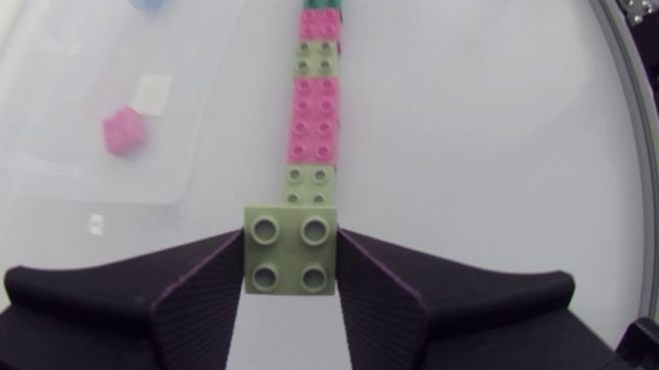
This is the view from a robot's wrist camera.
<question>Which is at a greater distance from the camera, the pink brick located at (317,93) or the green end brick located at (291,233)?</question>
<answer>The pink brick.</answer>
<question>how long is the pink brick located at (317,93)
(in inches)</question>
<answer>2.4 in.</answer>
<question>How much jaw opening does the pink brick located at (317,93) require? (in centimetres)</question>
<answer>3.2 cm.</answer>
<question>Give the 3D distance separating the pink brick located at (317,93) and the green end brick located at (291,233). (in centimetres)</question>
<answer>14.3 cm.</answer>
